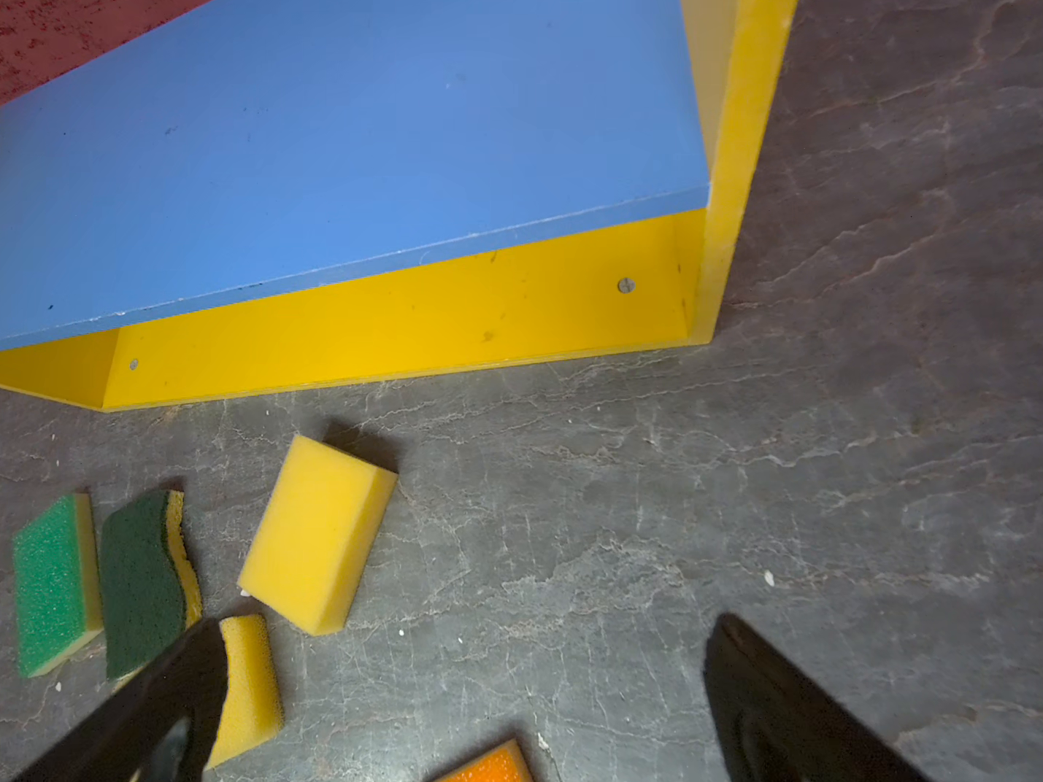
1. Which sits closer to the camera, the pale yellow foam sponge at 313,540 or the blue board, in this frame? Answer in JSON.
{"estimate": "blue board"}
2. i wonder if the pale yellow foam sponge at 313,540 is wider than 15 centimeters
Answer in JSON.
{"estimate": false}
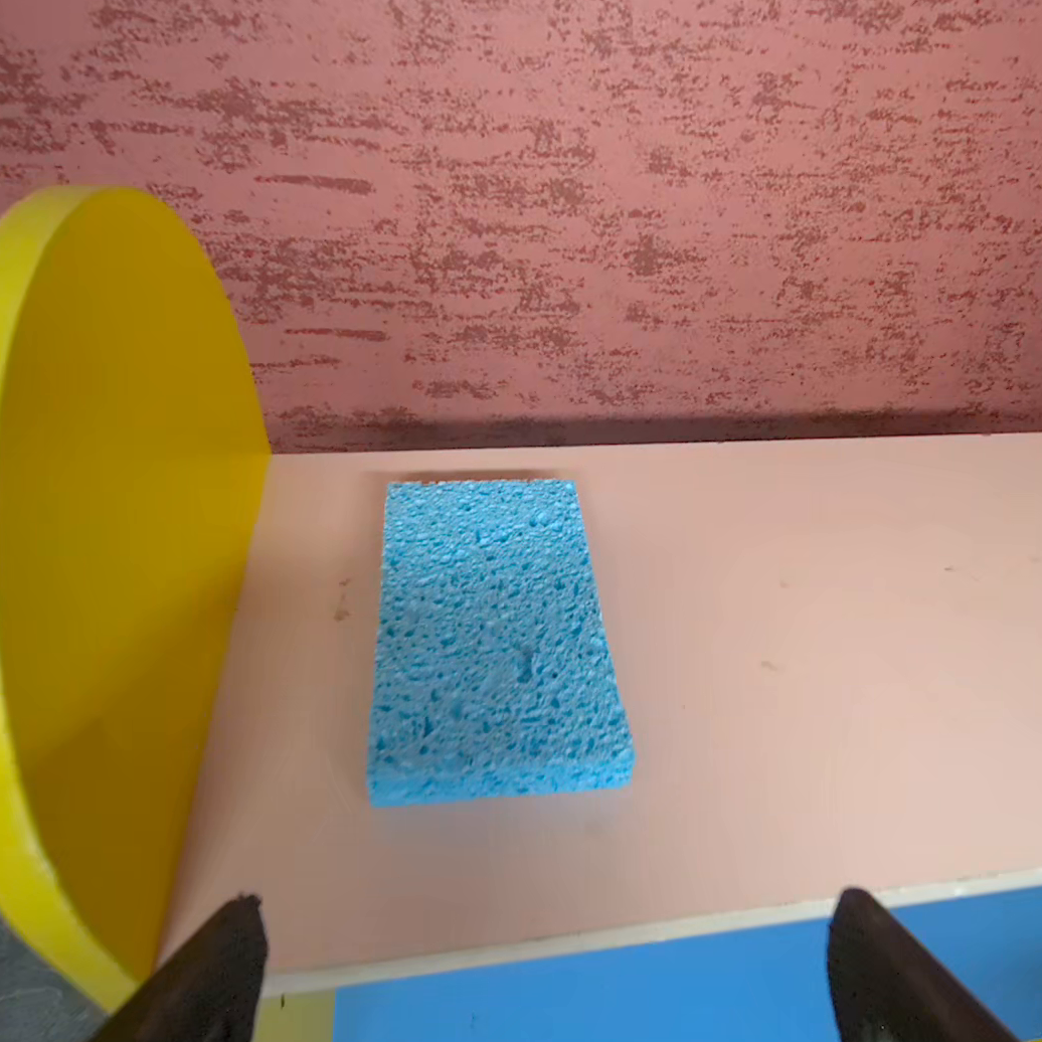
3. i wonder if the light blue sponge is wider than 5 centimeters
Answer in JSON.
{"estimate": true}
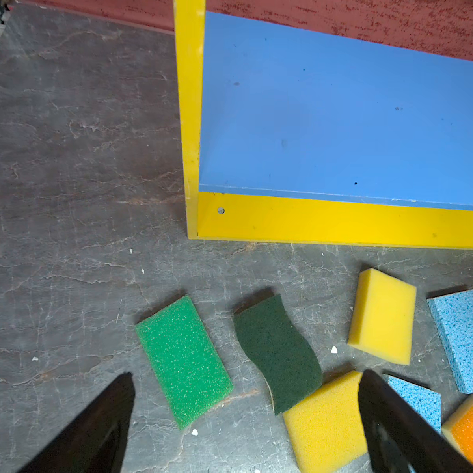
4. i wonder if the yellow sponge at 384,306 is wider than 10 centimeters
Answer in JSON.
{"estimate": false}
